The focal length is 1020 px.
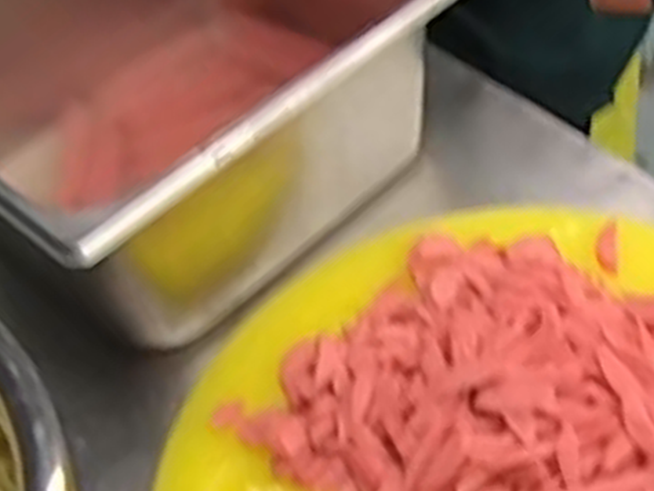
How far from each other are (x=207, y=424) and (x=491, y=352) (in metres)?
0.162

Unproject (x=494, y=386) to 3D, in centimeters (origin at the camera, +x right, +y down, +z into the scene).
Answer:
(8.4, 7.1, 51.0)

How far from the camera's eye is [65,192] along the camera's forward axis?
26.22 inches

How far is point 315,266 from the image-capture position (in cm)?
68.7

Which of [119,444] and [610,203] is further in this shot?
[610,203]

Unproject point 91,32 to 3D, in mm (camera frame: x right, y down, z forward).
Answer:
(-166, -151, 733)

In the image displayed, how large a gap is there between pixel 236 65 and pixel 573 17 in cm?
33.8

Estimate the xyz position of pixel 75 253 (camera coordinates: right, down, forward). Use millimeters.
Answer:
(-121, 4, 501)

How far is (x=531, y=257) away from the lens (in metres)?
0.587

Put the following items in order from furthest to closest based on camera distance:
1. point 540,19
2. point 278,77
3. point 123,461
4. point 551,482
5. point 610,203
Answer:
point 540,19
point 278,77
point 610,203
point 123,461
point 551,482

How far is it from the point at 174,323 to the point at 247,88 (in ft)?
0.674

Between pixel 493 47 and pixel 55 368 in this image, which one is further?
pixel 493 47

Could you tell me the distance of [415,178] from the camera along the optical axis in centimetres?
72.8

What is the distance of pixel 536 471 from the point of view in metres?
0.491

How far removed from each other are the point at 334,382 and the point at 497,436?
91 mm

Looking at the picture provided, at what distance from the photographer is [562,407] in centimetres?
50.2

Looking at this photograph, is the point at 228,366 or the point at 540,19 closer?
the point at 228,366

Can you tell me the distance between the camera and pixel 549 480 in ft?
1.605

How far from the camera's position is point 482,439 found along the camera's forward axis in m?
0.501

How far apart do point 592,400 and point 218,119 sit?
0.335 meters

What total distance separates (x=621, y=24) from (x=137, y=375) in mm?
565

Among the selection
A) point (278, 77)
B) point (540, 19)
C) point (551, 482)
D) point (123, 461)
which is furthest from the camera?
point (540, 19)

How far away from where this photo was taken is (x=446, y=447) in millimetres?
505
